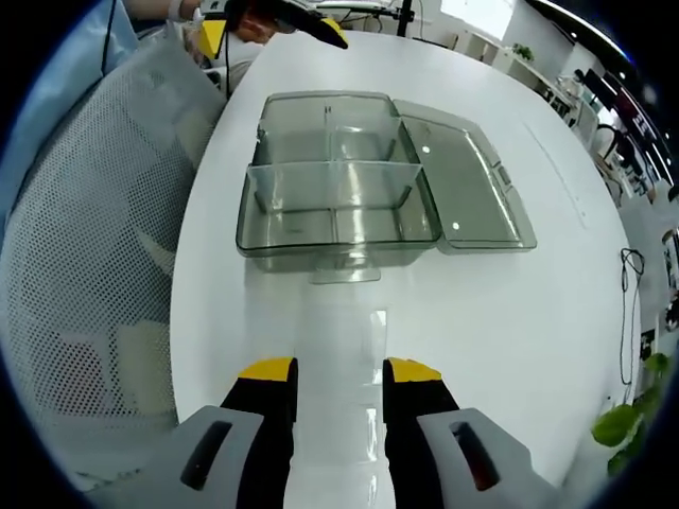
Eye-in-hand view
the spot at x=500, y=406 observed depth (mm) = 123
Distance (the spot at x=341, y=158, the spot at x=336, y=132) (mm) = 42
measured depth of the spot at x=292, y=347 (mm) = 137
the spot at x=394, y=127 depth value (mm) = 155
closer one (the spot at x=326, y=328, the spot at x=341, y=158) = spot at x=326, y=328
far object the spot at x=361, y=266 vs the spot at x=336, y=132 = spot at x=336, y=132
